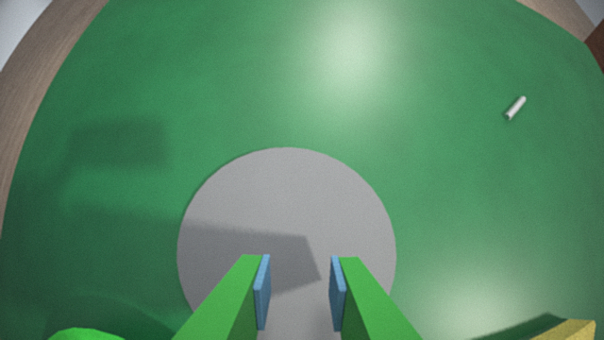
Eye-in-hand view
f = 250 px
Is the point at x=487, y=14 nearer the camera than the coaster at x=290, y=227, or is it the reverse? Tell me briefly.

the coaster at x=290, y=227

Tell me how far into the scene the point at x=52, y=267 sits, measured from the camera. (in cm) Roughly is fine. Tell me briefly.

About 10 cm.

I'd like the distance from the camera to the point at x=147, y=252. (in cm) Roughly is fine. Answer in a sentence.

Its depth is about 11 cm.

